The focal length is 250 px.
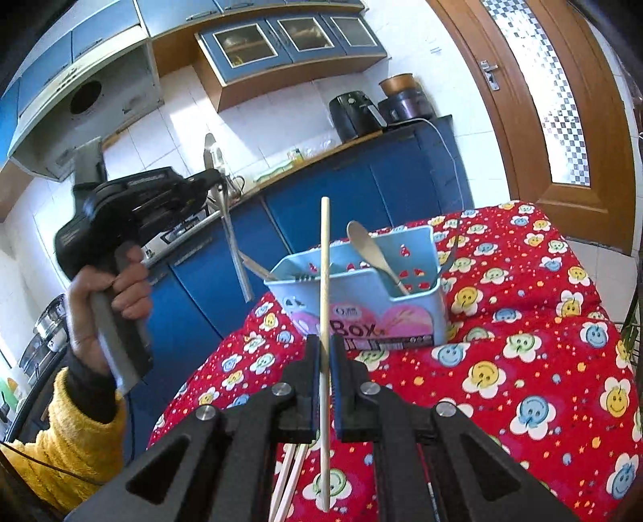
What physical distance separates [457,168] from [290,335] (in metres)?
1.441

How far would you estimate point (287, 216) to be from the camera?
0.834m

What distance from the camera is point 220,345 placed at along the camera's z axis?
0.424 metres

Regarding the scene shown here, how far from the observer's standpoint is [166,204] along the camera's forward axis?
0.670ft

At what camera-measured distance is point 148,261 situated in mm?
648

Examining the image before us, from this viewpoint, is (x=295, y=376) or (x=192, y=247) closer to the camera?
(x=295, y=376)

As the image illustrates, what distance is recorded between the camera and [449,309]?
0.870 feet

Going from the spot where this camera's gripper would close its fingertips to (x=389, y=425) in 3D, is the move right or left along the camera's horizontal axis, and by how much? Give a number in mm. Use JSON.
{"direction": "right", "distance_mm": 18}

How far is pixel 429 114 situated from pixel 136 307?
5.143ft

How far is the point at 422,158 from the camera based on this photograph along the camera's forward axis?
42.40 inches

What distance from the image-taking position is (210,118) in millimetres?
1016

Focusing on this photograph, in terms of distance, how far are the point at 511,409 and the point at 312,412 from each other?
0.170m

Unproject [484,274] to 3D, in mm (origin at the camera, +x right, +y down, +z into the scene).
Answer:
(209, -6, 269)

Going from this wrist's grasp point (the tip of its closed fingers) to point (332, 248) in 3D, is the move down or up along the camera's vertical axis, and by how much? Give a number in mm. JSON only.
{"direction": "up", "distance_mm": 72}

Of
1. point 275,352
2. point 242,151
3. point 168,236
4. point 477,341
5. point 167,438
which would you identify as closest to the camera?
point 167,438

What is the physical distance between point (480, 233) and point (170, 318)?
0.885 meters

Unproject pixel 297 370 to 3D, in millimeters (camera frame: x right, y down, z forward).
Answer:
(-10, 36, 93)

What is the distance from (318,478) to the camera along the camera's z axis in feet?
0.517

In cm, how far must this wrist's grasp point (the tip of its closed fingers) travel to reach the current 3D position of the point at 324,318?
1.5

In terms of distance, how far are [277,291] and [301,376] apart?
200 mm

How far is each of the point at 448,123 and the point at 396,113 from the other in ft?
1.092

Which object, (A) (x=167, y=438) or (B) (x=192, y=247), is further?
(B) (x=192, y=247)

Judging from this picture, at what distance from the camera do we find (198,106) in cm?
96.3

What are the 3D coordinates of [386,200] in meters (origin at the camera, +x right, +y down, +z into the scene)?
(0.284, -0.344, 1.023)

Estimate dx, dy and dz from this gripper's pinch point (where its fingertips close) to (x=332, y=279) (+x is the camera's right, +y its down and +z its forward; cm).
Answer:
(0.8, -3.6, 9.7)

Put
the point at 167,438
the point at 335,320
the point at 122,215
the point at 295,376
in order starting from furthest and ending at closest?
the point at 335,320, the point at 122,215, the point at 295,376, the point at 167,438

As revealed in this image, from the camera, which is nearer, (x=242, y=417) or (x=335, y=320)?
(x=242, y=417)
